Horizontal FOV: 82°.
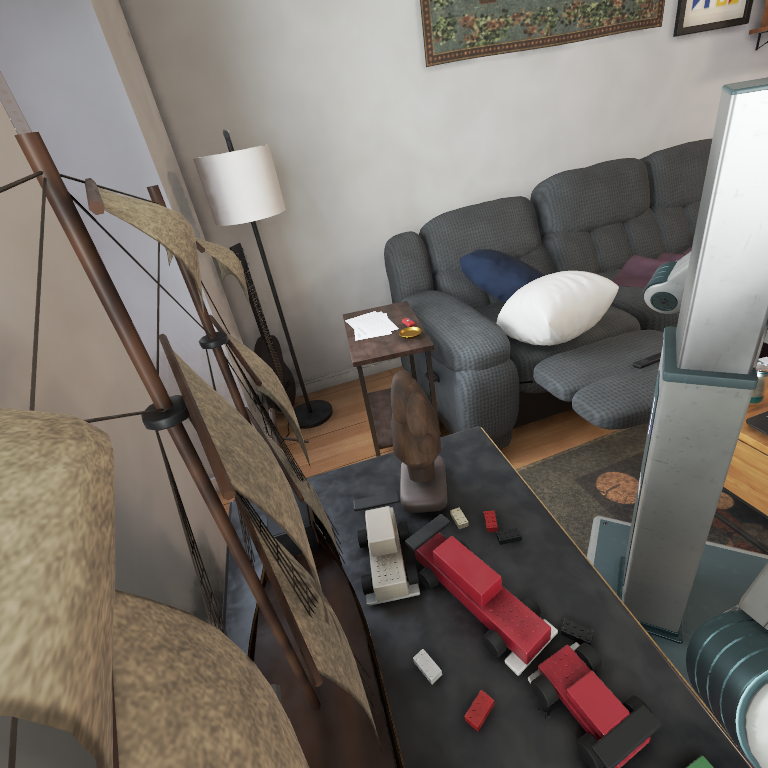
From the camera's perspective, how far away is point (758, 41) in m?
2.435

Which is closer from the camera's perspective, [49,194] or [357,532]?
[49,194]

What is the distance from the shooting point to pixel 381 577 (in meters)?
0.573

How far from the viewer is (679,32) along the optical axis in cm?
226.6

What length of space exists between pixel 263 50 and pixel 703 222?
1952 mm

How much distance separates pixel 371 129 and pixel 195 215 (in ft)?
3.003

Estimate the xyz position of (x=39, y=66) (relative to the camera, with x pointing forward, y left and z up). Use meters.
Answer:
(1.213, 0.950, 0.876)

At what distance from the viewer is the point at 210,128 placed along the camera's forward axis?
1904 millimetres

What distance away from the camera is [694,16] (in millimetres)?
2267

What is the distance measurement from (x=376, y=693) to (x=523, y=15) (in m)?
2.662

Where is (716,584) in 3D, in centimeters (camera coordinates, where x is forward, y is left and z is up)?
(103.3, -78.0, -47.1)

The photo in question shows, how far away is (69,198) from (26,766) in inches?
14.92

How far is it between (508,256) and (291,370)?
1.337 meters

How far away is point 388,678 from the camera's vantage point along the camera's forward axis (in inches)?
19.89

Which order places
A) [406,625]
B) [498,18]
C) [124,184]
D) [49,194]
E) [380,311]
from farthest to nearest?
[498,18]
[380,311]
[124,184]
[406,625]
[49,194]

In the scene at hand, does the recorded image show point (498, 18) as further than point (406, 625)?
Yes

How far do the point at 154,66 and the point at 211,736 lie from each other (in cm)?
230.5

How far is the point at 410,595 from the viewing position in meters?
0.579

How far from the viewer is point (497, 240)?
2.160m

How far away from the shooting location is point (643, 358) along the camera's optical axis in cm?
153.1

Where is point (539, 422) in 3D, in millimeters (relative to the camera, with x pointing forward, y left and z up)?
(2050, -725, -179)

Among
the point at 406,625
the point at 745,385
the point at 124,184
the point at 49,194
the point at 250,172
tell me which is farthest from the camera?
the point at 250,172

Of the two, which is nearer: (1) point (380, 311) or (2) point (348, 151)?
(1) point (380, 311)
